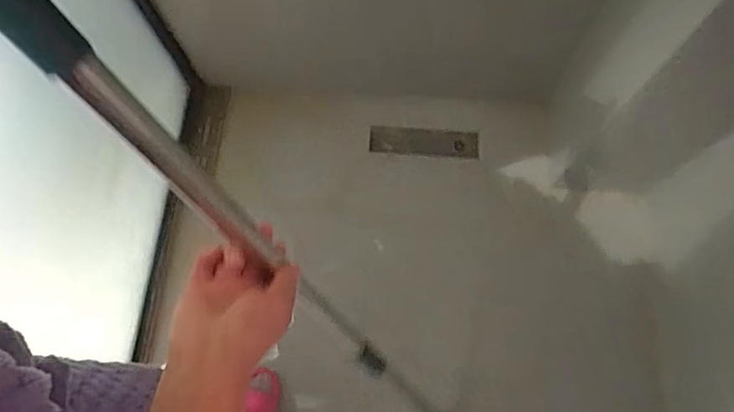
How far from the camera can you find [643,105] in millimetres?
1145

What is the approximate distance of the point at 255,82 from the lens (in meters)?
1.41

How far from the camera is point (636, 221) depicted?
122.1 cm

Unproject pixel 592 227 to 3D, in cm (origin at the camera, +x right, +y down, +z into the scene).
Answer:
(59.2, 5.6, 129.6)

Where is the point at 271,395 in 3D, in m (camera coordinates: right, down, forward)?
(-0.227, 0.449, 1.169)

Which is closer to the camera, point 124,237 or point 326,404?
point 124,237

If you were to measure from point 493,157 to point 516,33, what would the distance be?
0.35 metres

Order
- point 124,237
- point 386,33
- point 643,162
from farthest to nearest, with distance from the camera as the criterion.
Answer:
point 386,33 → point 643,162 → point 124,237

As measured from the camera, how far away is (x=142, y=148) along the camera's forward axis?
0.934 ft

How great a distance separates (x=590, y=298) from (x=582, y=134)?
0.43 meters

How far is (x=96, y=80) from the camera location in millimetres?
244

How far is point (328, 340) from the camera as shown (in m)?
1.21

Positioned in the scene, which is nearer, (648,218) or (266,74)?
(648,218)

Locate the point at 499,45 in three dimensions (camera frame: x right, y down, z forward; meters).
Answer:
(0.350, -0.423, 1.303)

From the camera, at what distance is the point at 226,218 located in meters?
0.34

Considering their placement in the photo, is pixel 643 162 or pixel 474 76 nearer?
pixel 643 162

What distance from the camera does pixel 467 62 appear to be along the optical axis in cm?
135.9

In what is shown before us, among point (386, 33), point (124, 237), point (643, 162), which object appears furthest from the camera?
point (386, 33)

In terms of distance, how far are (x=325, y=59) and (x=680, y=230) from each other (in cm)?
100.2

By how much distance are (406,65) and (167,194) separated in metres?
0.78

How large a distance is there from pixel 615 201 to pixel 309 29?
2.987ft

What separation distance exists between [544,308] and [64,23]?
131.9 cm

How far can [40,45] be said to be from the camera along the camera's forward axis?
22.4 cm
